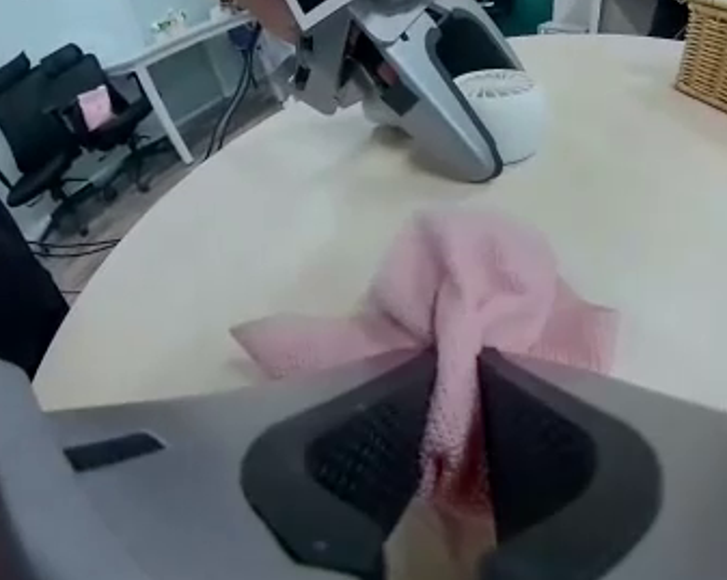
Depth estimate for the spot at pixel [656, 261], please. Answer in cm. 11.1 centimetres
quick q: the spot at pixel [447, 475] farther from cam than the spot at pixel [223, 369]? No
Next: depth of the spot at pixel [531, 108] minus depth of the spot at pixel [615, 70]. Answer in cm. -7.8 centimetres
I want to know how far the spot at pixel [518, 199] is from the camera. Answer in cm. 15.8 centimetres
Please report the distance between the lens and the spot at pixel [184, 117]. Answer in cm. 273.4 centimetres
